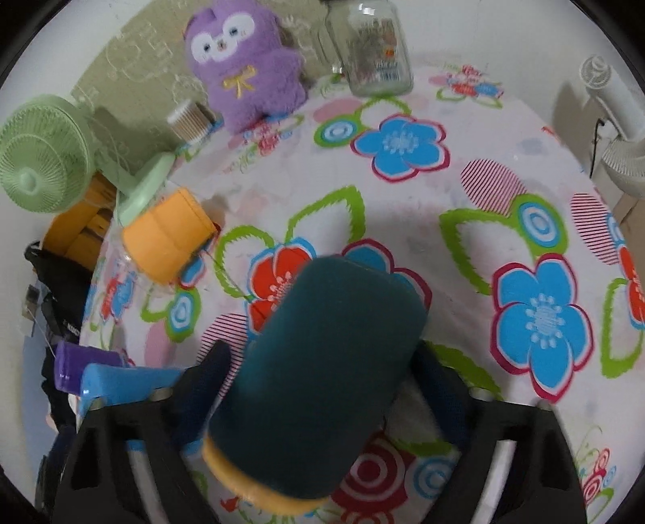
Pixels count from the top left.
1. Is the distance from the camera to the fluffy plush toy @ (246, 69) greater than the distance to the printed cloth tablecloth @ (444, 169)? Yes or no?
yes
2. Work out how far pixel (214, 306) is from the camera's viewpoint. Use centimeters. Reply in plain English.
The range from the camera to pixel (214, 306) is 17.6 centimeters.
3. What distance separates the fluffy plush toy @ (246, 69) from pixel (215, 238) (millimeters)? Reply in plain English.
In the real scene, the fluffy plush toy @ (246, 69) and pixel (215, 238) are separated by 209 millimeters, point to point.
